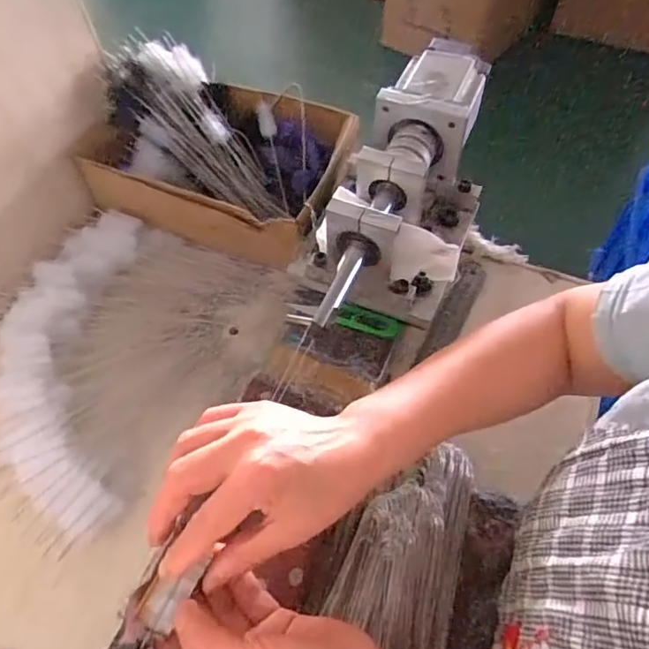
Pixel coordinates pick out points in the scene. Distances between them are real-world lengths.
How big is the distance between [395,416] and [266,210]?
35.6 centimetres

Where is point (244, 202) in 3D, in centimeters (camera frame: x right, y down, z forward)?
(-9.2, -13.9, 61.8)

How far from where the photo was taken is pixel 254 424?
12.35 inches

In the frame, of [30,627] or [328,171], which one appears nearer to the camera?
[30,627]

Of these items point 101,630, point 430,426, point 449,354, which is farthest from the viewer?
point 101,630

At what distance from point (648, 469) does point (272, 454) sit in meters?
0.186

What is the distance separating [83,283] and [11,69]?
21.7cm

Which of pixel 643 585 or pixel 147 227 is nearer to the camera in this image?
pixel 643 585

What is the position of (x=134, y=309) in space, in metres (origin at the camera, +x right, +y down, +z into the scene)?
(-0.200, -0.016, 0.574)

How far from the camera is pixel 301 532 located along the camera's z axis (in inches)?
12.02

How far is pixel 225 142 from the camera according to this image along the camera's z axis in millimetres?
633

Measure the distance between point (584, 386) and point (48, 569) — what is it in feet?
1.525

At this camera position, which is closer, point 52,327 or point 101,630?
point 101,630

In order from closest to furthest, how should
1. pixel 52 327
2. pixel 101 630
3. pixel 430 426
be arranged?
pixel 430 426
pixel 101 630
pixel 52 327

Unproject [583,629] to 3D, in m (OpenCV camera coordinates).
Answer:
(0.120, 0.141, 0.258)

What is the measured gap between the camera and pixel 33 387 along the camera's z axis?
503 mm

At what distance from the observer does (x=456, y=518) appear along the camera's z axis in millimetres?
461

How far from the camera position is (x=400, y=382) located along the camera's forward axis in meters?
0.362

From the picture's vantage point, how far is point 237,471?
28.8 centimetres

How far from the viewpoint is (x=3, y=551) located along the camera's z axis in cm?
48.1

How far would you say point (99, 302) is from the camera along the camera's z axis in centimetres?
57.1

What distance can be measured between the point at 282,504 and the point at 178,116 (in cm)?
49.9

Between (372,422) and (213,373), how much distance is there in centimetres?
26.9
